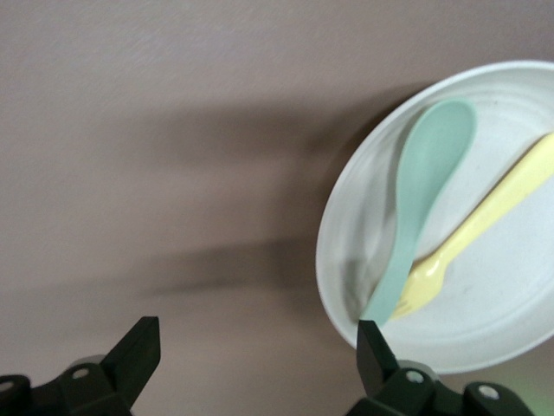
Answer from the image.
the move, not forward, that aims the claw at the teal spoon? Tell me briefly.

Shift 9.8 cm right and 10.0 cm up.

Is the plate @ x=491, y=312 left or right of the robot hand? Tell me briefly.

The answer is right.

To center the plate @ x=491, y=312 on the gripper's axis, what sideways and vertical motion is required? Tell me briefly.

The gripper should go 16.8 cm right and 2.0 cm down.

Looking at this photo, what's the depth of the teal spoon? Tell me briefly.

18.4 cm, roughly.

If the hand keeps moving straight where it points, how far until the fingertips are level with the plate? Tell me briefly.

About 8.3 cm along the axis.

